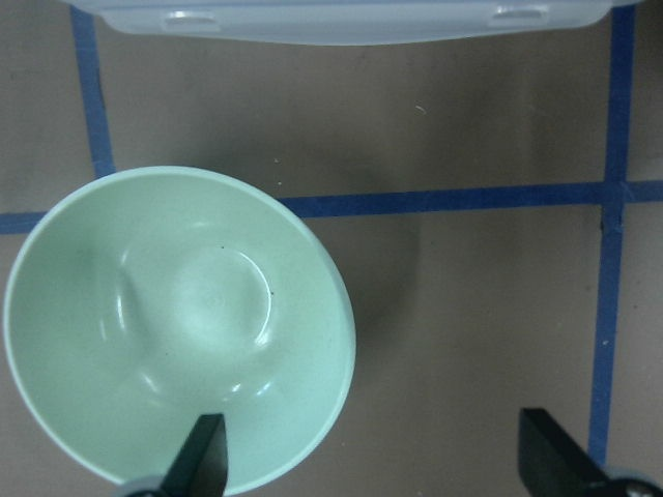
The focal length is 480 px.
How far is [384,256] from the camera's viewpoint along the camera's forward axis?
0.747ft

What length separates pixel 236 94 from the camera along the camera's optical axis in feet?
0.707

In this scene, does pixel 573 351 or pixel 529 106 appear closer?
pixel 529 106

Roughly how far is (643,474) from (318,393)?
18.4cm

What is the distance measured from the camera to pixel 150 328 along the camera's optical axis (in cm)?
23.1

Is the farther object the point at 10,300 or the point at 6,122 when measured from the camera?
the point at 6,122

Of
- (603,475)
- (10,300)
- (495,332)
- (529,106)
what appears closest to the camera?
(603,475)

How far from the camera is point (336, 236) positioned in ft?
0.743

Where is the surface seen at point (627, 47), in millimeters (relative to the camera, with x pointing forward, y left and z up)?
(206, -125, 86)

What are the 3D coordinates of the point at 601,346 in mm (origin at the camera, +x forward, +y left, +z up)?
(234, -129, -50)

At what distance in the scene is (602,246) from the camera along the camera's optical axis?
224 mm

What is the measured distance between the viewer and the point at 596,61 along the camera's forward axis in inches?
8.17

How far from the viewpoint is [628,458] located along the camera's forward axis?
0.805 feet

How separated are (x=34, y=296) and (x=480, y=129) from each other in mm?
198

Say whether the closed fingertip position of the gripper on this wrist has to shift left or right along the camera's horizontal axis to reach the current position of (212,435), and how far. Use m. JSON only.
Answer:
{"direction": "left", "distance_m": 0.045}

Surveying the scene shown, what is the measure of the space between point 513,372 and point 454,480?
6.8cm

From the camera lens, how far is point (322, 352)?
198mm

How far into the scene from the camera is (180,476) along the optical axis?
11.1 centimetres

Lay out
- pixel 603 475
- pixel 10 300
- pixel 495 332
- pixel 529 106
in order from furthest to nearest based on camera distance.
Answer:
1. pixel 495 332
2. pixel 529 106
3. pixel 10 300
4. pixel 603 475

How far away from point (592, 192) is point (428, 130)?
0.264 feet

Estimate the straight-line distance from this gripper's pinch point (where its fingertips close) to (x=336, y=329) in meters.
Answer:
0.039

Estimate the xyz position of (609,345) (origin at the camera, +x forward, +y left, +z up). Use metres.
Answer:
(0.233, -0.133, -0.049)

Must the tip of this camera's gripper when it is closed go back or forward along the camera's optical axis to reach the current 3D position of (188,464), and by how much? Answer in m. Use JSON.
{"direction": "back", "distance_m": 0.044}

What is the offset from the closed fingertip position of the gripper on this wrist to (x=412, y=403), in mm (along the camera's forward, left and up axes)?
(83, -27, -20)

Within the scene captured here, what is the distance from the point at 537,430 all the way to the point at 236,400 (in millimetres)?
142

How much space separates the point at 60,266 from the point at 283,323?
96 mm
